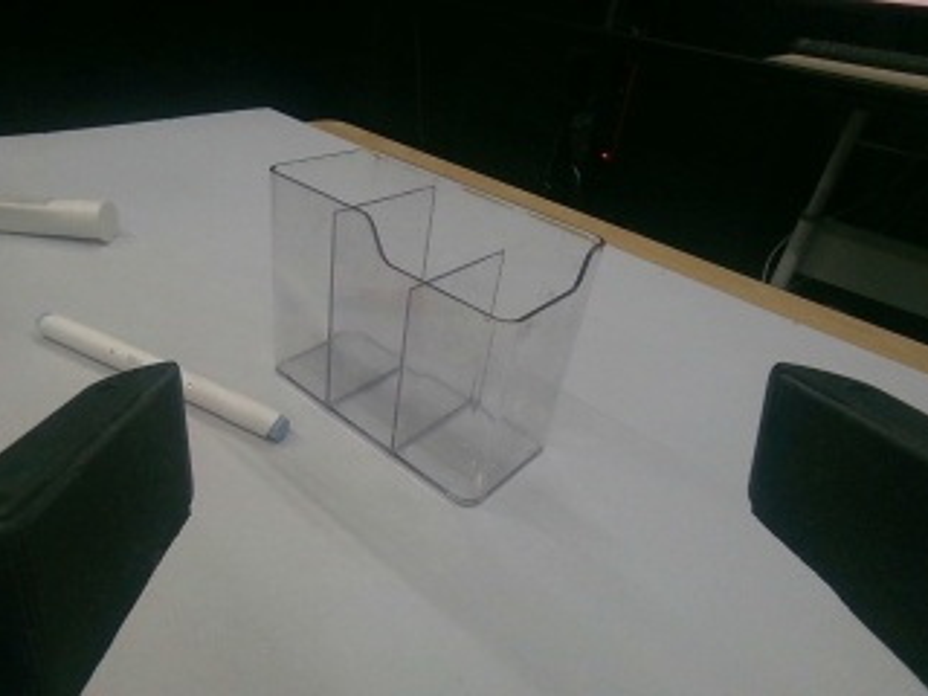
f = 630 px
(1) For the organizer, is its width over 200 millimeters? Return JSON.
Solution: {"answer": false}
(2) What depth does the camera see the organizer at in mm? Return JSON.
Solution: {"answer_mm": 233}
(3) Could you estimate how far the white pen at <88, 340> is from the camera in mm? Return JSON.
Solution: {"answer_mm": 296}
